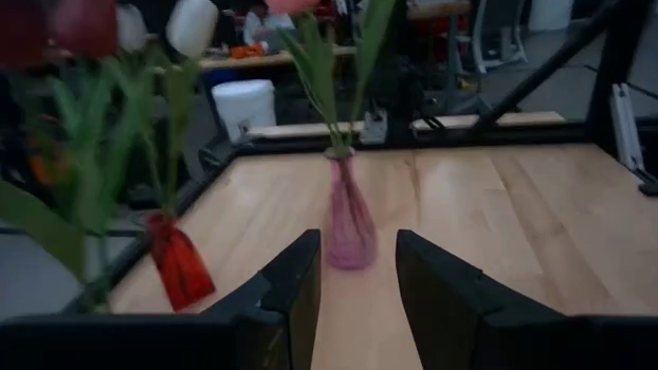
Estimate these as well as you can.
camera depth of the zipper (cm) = not in frame
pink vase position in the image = (350, 221)
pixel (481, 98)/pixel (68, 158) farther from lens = pixel (481, 98)
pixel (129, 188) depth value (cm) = 230
